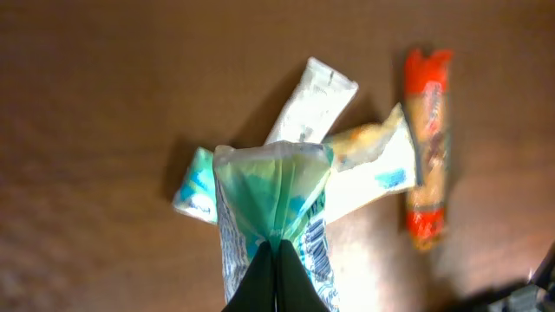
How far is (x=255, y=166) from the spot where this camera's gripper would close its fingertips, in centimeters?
3.3

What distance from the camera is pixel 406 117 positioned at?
422 millimetres

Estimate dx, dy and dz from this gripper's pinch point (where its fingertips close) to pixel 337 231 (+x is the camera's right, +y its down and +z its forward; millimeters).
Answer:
(91, 81, 337)

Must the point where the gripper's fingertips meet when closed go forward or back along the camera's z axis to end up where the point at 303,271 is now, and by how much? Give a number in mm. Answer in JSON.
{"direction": "back", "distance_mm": 21}

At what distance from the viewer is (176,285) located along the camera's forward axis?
34.7 cm

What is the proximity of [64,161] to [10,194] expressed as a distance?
2.21 inches

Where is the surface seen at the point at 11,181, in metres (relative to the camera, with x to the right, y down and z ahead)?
(-0.270, 0.025, 0.281)

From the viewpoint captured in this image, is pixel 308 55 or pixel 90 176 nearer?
pixel 90 176

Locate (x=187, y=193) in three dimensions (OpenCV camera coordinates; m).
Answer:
(-0.103, 0.041, 0.316)

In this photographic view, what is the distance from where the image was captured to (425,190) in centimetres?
45.4

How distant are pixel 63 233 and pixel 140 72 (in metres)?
0.195

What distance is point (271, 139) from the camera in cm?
36.0

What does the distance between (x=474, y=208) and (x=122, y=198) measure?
2.005 ft

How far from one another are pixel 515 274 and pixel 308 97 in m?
0.641

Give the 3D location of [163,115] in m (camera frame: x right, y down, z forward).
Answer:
(-0.135, -0.048, 0.329)

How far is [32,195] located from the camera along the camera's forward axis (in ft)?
0.944

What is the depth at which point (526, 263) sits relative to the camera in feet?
2.071

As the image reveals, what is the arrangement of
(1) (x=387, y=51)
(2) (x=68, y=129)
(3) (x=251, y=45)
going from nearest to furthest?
(2) (x=68, y=129) < (3) (x=251, y=45) < (1) (x=387, y=51)

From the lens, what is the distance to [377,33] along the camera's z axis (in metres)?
0.434

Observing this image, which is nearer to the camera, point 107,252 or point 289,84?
point 107,252

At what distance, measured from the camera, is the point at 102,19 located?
300 millimetres

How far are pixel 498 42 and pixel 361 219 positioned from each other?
17.59 inches

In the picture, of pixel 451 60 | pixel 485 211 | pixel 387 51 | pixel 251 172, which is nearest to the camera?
pixel 251 172

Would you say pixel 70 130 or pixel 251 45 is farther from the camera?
pixel 251 45

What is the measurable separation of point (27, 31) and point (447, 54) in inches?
22.04

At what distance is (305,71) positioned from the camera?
38.8 cm

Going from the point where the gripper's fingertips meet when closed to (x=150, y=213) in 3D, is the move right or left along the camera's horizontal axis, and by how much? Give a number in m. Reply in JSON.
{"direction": "left", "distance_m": 0.151}
